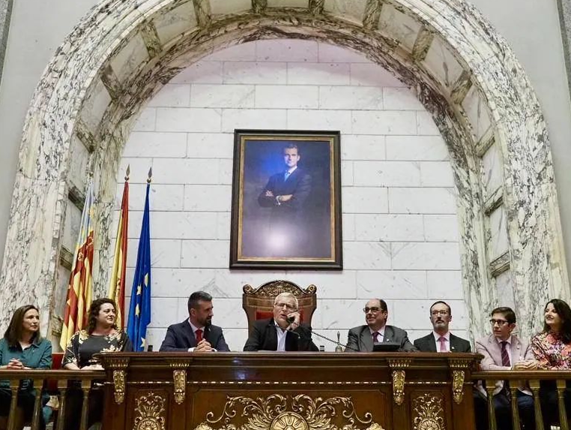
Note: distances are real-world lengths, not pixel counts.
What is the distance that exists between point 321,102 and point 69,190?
302 cm

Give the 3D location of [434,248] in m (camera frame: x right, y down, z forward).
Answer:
(1.67, 0.37, 6.46)

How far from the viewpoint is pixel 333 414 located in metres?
3.26

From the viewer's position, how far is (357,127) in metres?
6.89

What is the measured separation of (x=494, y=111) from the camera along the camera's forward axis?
597cm

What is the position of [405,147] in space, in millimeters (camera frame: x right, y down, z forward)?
(1409, -793, 6841)

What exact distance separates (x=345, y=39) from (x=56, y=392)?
5220mm

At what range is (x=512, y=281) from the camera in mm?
5557

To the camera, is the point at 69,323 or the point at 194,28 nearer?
the point at 69,323

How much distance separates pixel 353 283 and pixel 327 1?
3270 millimetres

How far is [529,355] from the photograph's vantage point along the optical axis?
4052 millimetres

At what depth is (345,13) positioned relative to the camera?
22.6 ft

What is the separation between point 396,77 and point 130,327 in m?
4.23

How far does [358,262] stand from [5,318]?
3513 millimetres

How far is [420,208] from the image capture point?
661cm

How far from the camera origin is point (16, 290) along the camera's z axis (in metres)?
5.29

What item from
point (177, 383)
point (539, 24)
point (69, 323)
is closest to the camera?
point (177, 383)

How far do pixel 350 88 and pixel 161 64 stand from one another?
227 centimetres

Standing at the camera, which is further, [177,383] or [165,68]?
[165,68]

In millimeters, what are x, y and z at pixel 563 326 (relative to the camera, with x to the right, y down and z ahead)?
(1915, 768, 3939)

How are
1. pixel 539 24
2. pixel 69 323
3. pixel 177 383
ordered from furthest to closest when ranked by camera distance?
pixel 539 24, pixel 69 323, pixel 177 383

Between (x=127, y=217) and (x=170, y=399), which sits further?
(x=127, y=217)

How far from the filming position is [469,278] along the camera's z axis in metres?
6.32
